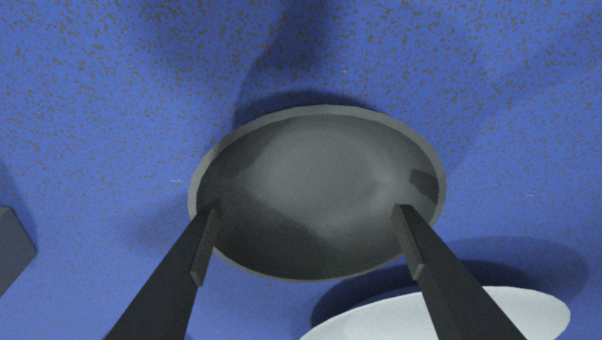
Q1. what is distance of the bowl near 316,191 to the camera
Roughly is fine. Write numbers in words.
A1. Thirteen centimetres.

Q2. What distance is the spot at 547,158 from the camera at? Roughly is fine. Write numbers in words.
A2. Thirteen centimetres.

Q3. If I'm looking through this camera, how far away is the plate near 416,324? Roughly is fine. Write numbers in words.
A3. Twenty-five centimetres.

